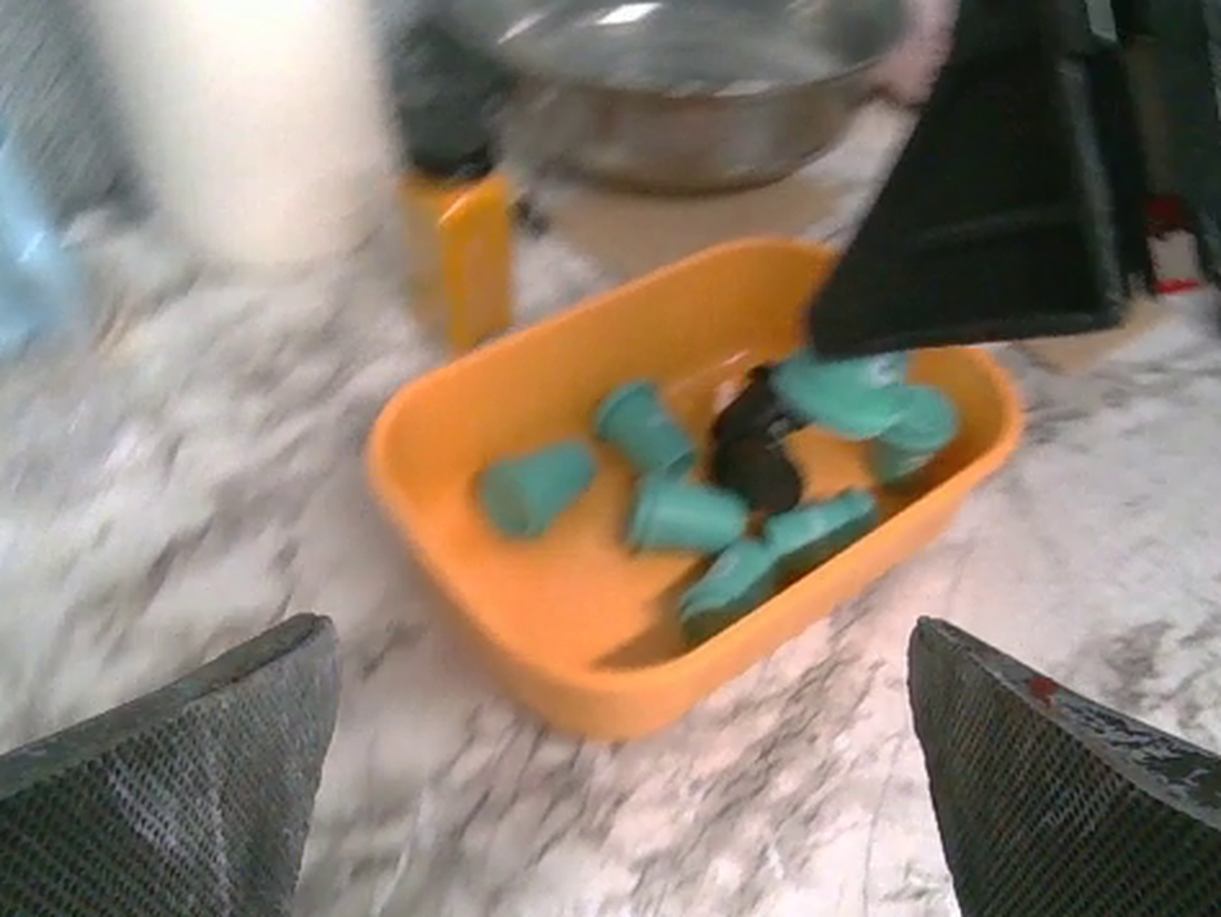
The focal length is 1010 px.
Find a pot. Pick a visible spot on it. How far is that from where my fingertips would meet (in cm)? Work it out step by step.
Where the fingertips would meet: pixel (587, 637), depth ≈ 15.0 cm
Pot: pixel (686, 50), depth ≈ 66.9 cm
Forward = object depth - fingertip depth = 66.9 - 15.0 = 51.9 cm
Right of the fingertips ≈ 4.4 cm
Down from the fingertips ≈ -32.9 cm
Total distance = sqrt(forward^2 + right^2 + down^2) = sqrt(51.9^2 + 4.4^2 + (-32.9)^2) = 61.6 cm
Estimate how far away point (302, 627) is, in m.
0.138
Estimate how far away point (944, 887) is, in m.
0.343
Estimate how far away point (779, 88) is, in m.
0.509
